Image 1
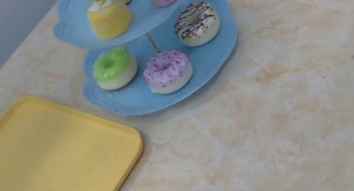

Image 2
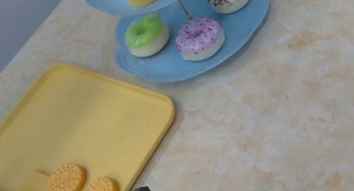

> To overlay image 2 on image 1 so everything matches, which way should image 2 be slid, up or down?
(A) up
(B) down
B
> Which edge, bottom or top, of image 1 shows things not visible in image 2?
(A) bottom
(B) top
B
